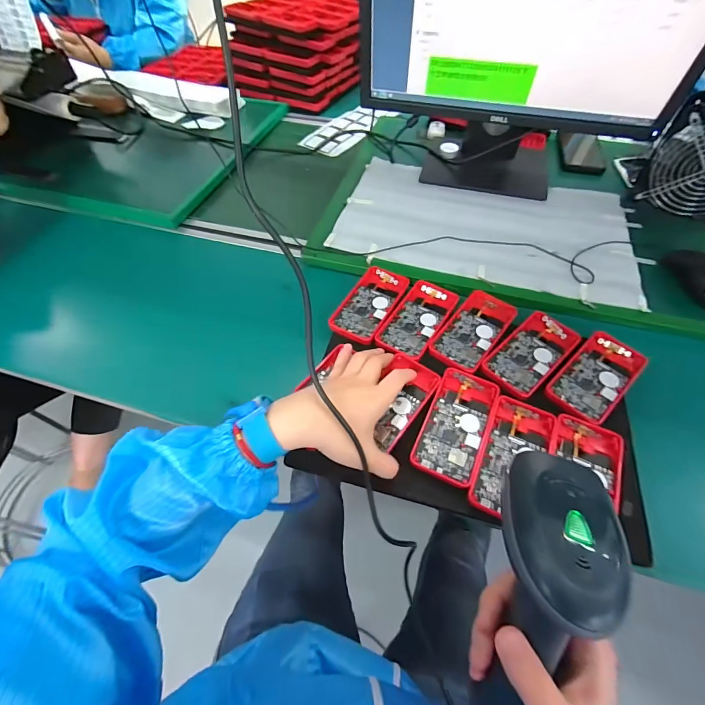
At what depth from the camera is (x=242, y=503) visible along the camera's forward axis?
0.28 meters

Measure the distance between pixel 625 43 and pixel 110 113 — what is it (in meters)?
0.98

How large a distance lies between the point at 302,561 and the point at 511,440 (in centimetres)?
37.5

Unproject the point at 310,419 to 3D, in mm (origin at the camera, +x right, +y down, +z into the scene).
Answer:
(-34, 54, 289)

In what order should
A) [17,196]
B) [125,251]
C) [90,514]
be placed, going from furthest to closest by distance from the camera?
[125,251], [17,196], [90,514]

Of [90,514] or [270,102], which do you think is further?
[270,102]

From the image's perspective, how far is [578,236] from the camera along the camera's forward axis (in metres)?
0.56

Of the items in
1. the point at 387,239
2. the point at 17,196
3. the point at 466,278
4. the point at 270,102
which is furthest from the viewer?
the point at 270,102

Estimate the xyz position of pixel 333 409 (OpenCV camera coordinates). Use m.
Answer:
(-0.016, 0.047, 0.294)

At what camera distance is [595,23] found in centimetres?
46.5

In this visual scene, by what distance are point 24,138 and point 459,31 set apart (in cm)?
82.9

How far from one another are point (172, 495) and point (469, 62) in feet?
2.23

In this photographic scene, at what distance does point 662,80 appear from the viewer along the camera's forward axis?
1.608 feet

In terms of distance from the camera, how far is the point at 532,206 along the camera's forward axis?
0.60 metres

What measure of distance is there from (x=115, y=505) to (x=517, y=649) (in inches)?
11.19

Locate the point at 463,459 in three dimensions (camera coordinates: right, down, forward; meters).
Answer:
(0.110, 0.105, 0.350)

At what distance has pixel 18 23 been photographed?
2.051ft

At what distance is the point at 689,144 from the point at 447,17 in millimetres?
397

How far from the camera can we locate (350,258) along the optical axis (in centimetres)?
53.6

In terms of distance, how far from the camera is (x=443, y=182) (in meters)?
0.65

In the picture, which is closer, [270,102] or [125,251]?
[125,251]

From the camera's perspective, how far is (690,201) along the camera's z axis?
0.54 metres

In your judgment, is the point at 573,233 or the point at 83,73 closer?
the point at 573,233
